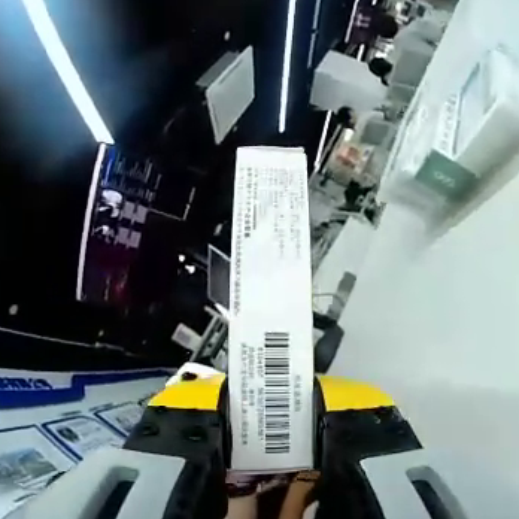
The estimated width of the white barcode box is 2.8 centimetres.
